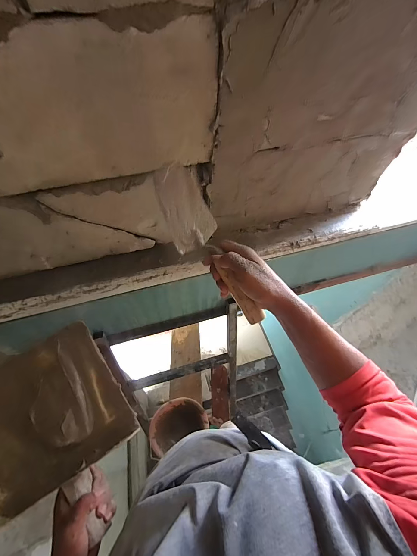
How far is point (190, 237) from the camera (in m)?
0.397
